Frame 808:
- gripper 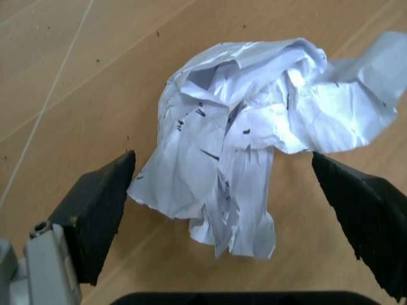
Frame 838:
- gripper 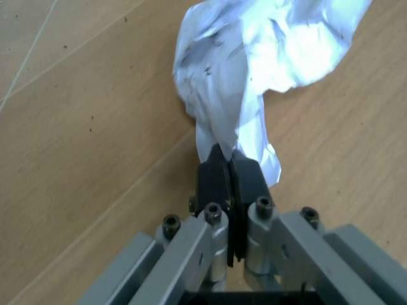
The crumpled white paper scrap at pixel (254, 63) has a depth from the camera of 126 millimetres.
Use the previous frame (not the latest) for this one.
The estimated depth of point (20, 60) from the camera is 234 millimetres.
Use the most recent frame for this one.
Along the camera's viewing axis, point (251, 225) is 89 millimetres out.
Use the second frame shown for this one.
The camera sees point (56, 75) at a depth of 209 millimetres.
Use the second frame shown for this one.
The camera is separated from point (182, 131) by 173 millimetres.
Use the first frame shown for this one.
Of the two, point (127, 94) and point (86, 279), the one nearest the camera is point (86, 279).
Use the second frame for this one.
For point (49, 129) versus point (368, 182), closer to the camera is point (368, 182).
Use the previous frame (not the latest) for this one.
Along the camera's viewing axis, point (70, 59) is 226 millimetres out.
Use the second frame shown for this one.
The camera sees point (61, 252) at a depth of 145 millimetres.
